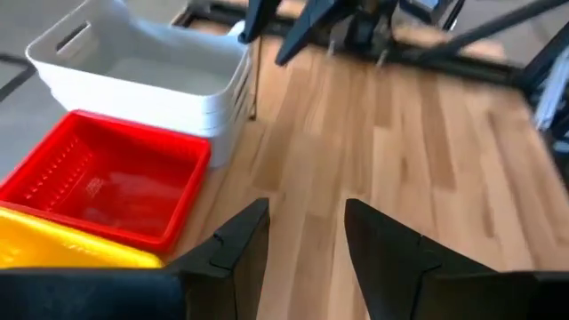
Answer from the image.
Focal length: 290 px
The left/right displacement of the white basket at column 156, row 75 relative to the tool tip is 203 mm to the left.
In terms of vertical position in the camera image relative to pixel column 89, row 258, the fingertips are further up.
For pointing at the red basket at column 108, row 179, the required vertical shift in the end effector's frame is down.
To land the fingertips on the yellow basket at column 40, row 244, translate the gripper 237 mm to the left, 105 mm down and 124 mm forward.
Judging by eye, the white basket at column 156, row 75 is 424 mm from the camera.
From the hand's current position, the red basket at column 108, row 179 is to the left.
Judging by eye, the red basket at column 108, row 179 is 350 mm from the camera.
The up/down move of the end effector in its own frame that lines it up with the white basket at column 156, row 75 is 33 mm up.
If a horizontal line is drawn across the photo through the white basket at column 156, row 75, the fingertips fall below it.
